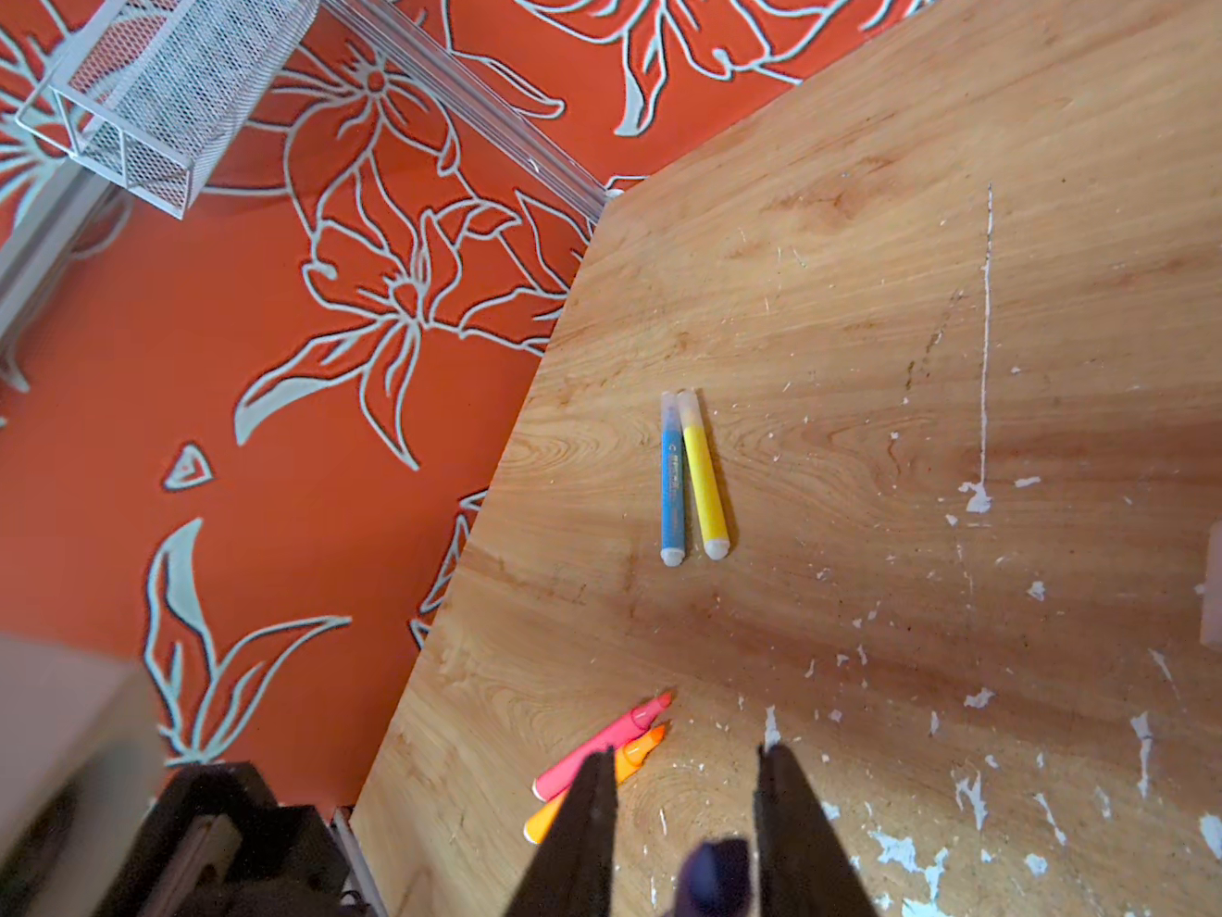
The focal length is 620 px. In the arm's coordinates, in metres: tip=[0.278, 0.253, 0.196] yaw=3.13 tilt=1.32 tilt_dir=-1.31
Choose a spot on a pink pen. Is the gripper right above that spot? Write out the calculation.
Pink pen: at (642, 716)
Going straight down, the gripper lands at: (1124, 890)
Gap right in the picture ≈ -0.209 m
Gap up in the picture ≈ 0.096 m
Picture right, in the arm's axes = (cos(yaw), sin(yaw)) = (cos(3.13), sin(3.13)) = (-1.000, 0.012)
Picture up, in the arm's axes = (-sin(yaw), cos(yaw)) = (-0.012, -1.000)
Move = gap right × picture right + gap up × picture up = -0.209 × (-1.000, 0.012) + 0.096 × (-0.012, -1.000) = (0.208, -0.099) m
New position = tip + move = (0.278, 0.253) + (0.208, -0.099) = (0.486, 0.154) m
Distance to move = √(0.208² + (-0.099)²) = 0.230 m
Lined up (within 0.02 m)? 0.230 ≥ 0.02, so no
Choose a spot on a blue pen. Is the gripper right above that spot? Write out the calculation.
Blue pen: at (673, 415)
Going straight down, the gripper lands at: (1124, 890)
Gap right in the picture ≈ -0.178 m
Gap up in the picture ≈ 0.289 m
Picture right, in the arm's axes = (cos(yaw), sin(yaw)) = (cos(3.13), sin(3.13)) = (-1.000, 0.012)
Picture up, in the arm's axes = (-sin(yaw), cos(yaw)) = (-0.012, -1.000)
Move = gap right × picture right + gap up × picture up = -0.178 × (-1.000, 0.012) + 0.289 × (-0.012, -1.000) = (0.175, -0.291) m
New position = tip + move = (0.278, 0.253) + (0.175, -0.291) = (0.453, -0.038) m
Distance to move = √(0.175² + (-0.291)²) = 0.340 m
Lined up (within 0.02 m)? 0.340 ≥ 0.02, so no
